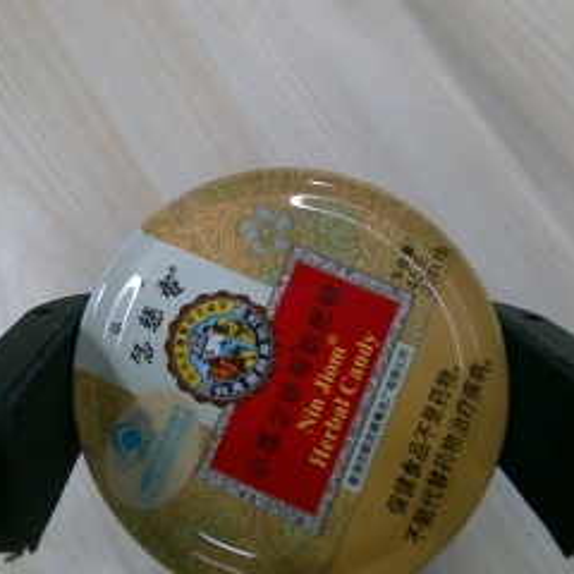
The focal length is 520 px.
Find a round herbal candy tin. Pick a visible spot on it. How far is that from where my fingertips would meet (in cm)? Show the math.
Where the fingertips would meet: at (267, 317), depth ≈ 11.2 cm
Round herbal candy tin: at (292, 381), depth ≈ 7.0 cm
Forward = object depth - fingertip depth = 7.0 - 11.2 = -4.2 cm
Right of the fingertips ≈ 0.0 cm
Down from the fingertips ≈ 0.6 cm
Total distance = sqrt(forward^2 + right^2 + down^2) = sqrt((-4.2)^2 + 0.0^2 + 0.6^2) = 4.2 cm
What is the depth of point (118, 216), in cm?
13.6
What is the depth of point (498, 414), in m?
0.070
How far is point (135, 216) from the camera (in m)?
0.136
